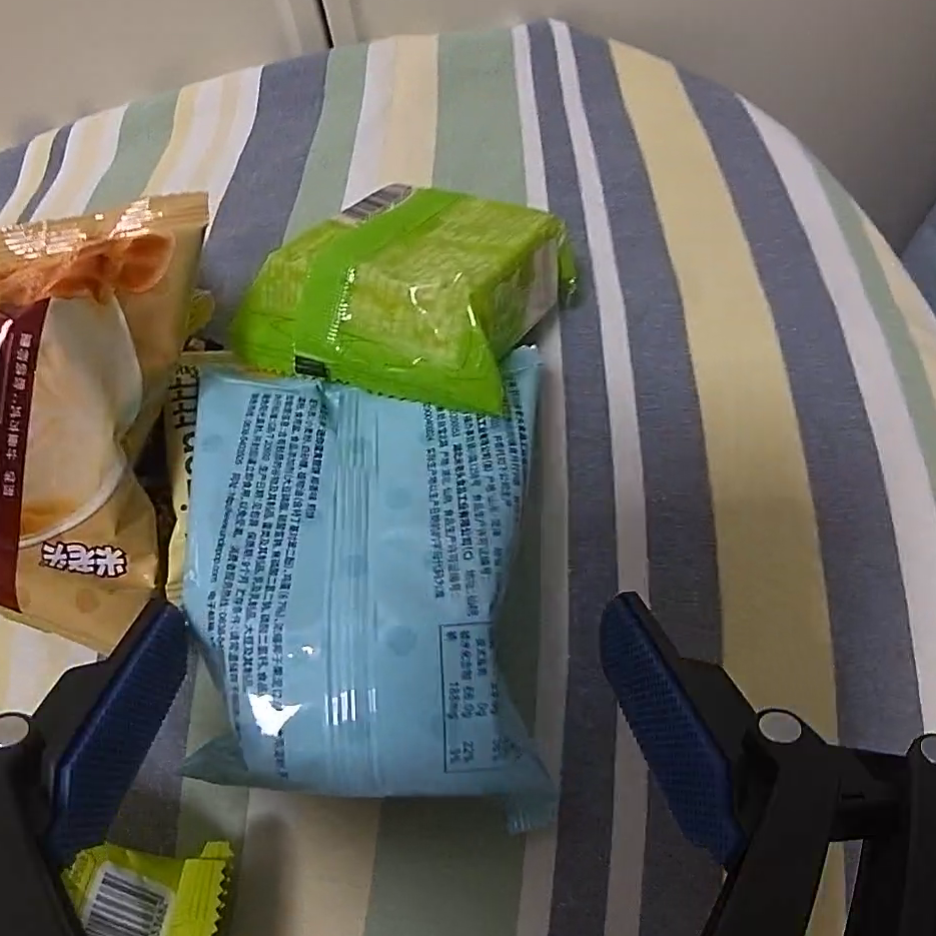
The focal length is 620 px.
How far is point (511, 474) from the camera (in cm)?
11.7
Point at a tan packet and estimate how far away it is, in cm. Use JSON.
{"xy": [56, 418], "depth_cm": 11.1}
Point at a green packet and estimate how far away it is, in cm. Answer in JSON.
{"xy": [406, 298], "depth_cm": 12.7}
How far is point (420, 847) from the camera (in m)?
0.11
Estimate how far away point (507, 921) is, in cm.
9.9
